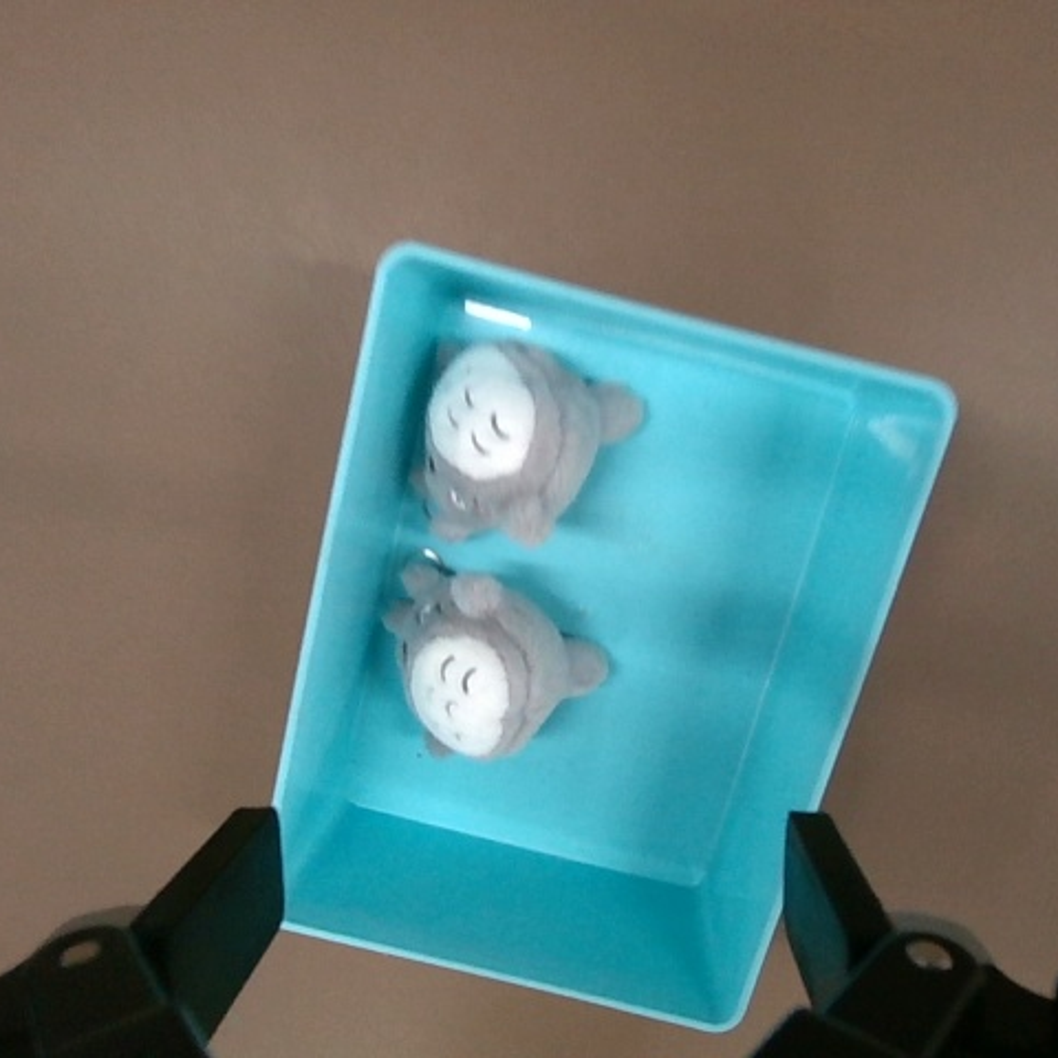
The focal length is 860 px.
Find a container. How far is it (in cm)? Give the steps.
Position in the image: (843, 574)
Endpoints: (316, 577), (849, 717)
Size in pixels = √((849 − 316)² + (717 − 577)²) = 551 px
Real size ≈ 24.1 cm
Depth = focal length × real size ÷ size in pixels = 860 × 24.1 ÷ 551 = 37.6 cm
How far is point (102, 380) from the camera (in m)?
0.44
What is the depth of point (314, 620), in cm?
37.1
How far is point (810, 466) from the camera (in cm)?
45.0
